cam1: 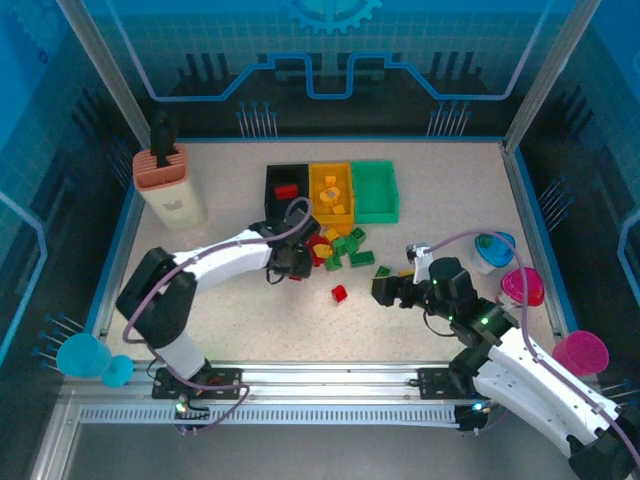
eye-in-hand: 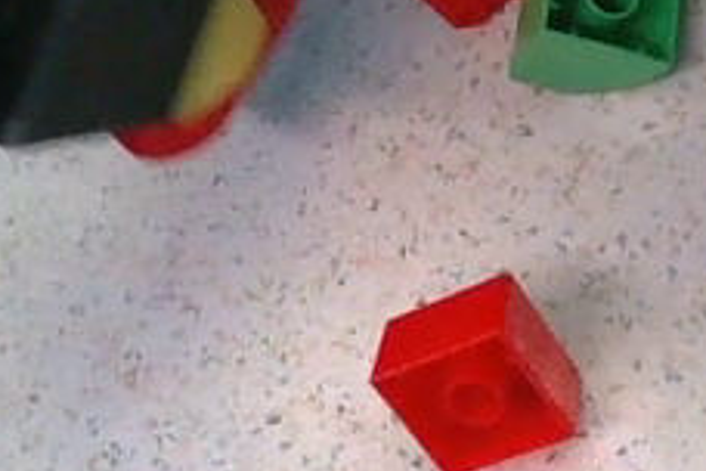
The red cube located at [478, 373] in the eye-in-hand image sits 0.244 m from the camera.
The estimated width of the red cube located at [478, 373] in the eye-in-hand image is 0.037 m.
